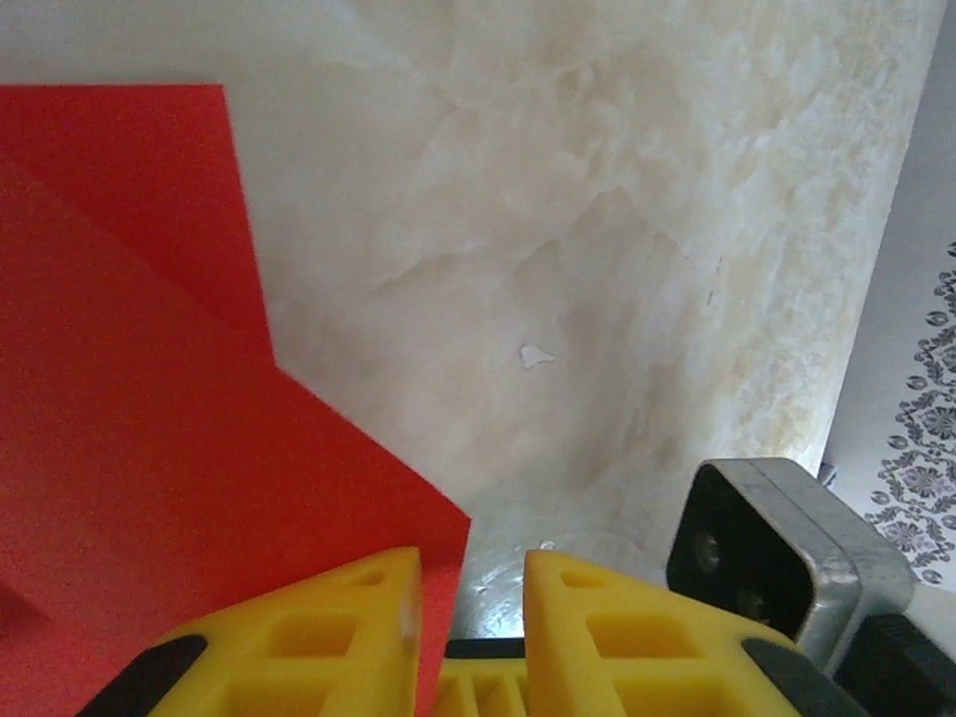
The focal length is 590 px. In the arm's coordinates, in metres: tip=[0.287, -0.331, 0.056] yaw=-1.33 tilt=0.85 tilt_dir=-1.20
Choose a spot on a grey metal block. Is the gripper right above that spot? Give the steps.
Grey metal block: pixel (776, 544)
Going straight down, the gripper lands at: (445, 561)
Offset right in the image ≈ 0.056 m
Offset up in the image ≈ -0.010 m (measured parallel to the ground, though from here the point appears above the landing spot)
Image right, in the arm's axes = (cos(yaw), sin(yaw)) = (cos(-1.33), sin(-1.33)) = (0.238, -0.971)
Image up, in the arm's axes = (-sin(yaw), cos(yaw)) = (0.971, 0.238)
Move = offset right × image right + offset up × image up = 0.056 × (0.238, -0.971) + (-0.010) × (0.971, 0.238) = (0.004, -0.057) m
Goal = tip + move = (0.287, -0.331) + (0.004, -0.057) = (0.291, -0.388) m
Distance to move = √(0.004² + (-0.057)²) = 0.057 m
Lined up (within 0.02 m)? 0.057 ≥ 0.02, so no
